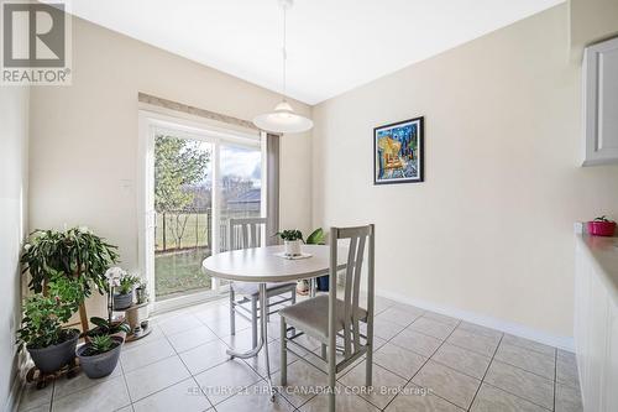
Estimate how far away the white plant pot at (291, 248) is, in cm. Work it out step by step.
Endpoints: (283, 243), (302, 243)
Actual span ≈ 14.2 cm
Apparent span = 302 − 283 = 19 px
Focal length ≈ 250 px
Depth = focal length × actual span / apparent span = 250 × 14.2 / 19 = 186.8 cm
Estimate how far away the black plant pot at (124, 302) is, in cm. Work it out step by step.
Endpoints: (113, 301), (133, 301)
Actual span ≈ 17.3 cm
Apparent span = 133 − 113 = 20 px
Depth = focal length × actual span / apparent span = 250 × 17.3 / 20 = 216.2 cm
